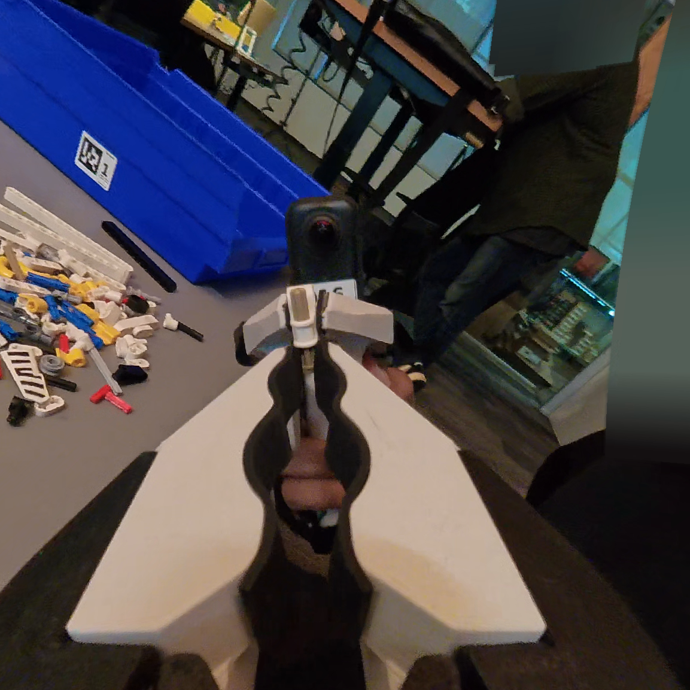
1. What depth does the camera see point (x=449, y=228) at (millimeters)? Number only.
2367
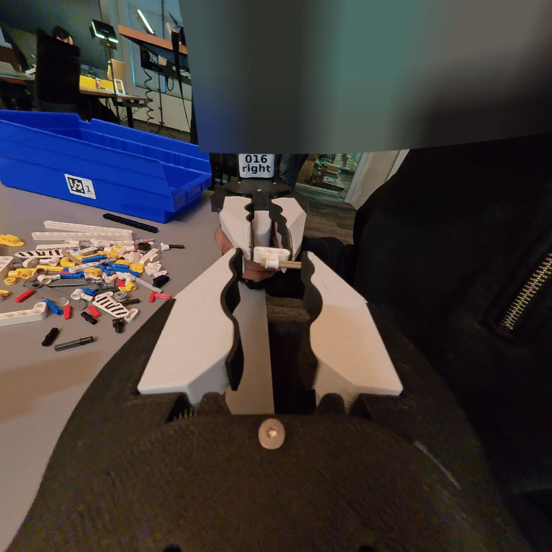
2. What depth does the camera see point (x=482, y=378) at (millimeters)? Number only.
159
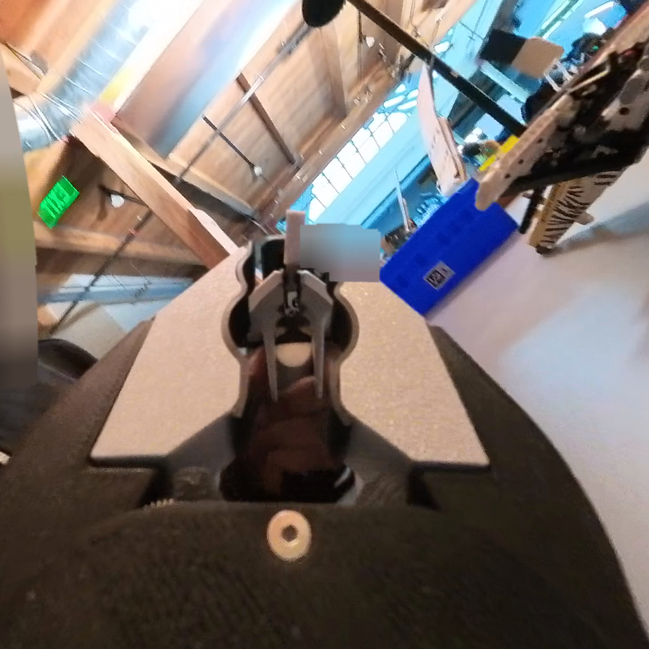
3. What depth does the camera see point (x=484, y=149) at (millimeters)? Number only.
4477
